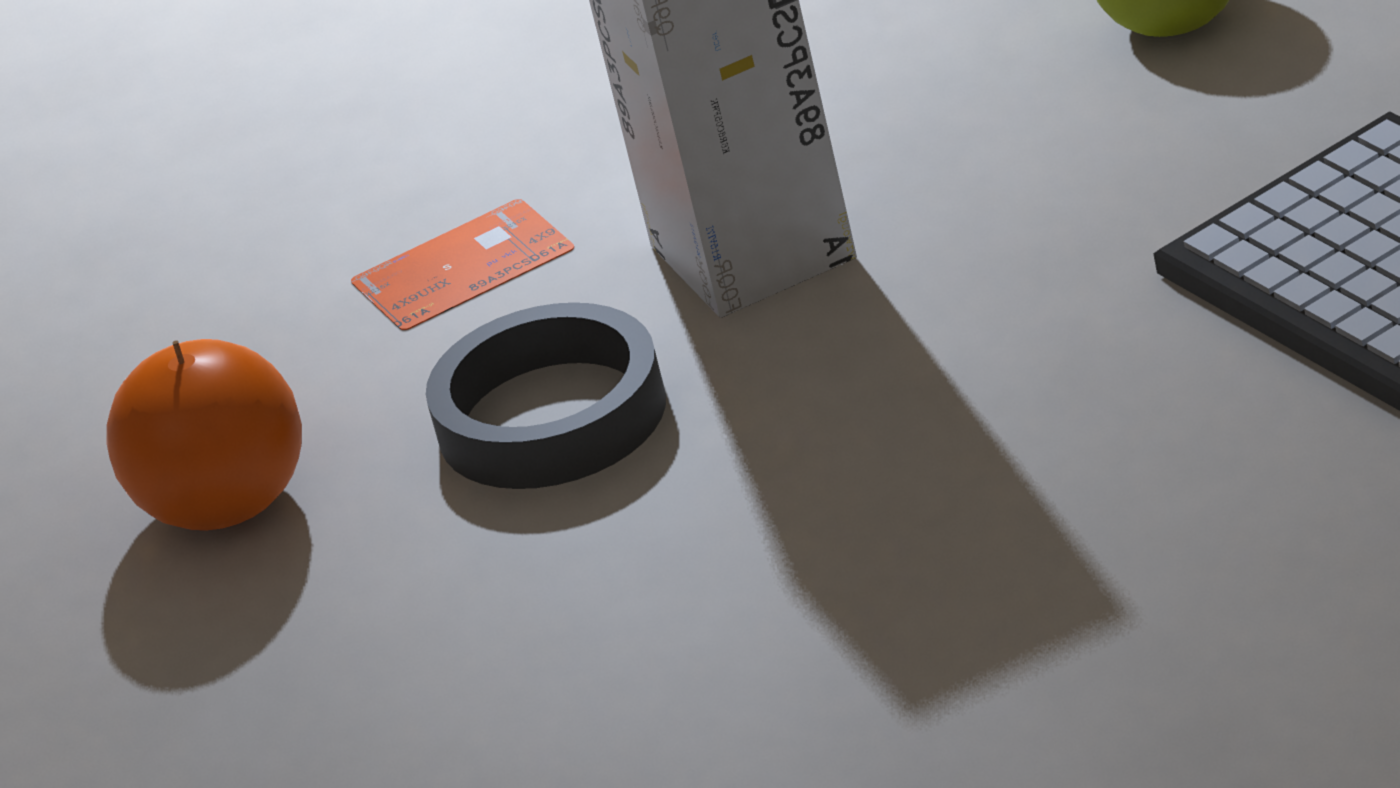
Farther one, the point at x=1092, y=451 or the point at x=314, y=91?
Answer: point at x=314, y=91
Farther one, the card near x=462, y=264 or the point at x=1368, y=747?
Answer: card near x=462, y=264
How much distance separates the camera from the point at x=689, y=577? (in m) Leave out the unit.
Answer: 2.18
How far off is the point at x=696, y=126 from the card near x=462, y=264? (in m) Leave out the unit.
Answer: 0.17
distance from camera to the point at x=680, y=147? (in m) Leave out the unit.
Answer: 2.28
the depth at the point at x=696, y=126? (in m) Leave out the unit.
Answer: 2.27
Find the depth of the point at x=130, y=442. (in m) Leave out the unit.
Answer: 2.24
what's the real distance the point at x=680, y=147 to the point at x=1092, y=451
(in m) Leave out the unit.
Answer: 0.22
